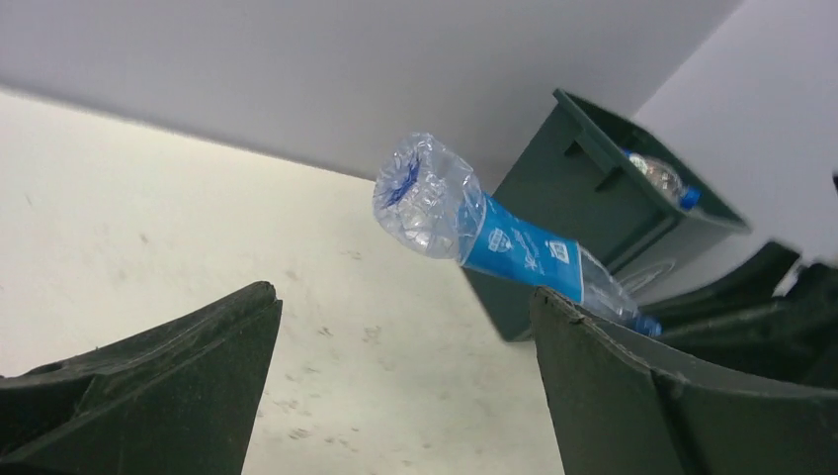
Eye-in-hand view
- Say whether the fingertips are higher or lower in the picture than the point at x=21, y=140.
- The fingertips are lower in the picture.
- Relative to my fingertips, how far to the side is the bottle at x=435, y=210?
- 0.5in right, approximately.
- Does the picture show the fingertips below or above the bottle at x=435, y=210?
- The fingertips appear below the bottle at x=435, y=210 in the picture.
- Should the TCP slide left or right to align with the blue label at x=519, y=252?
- Easy: right.
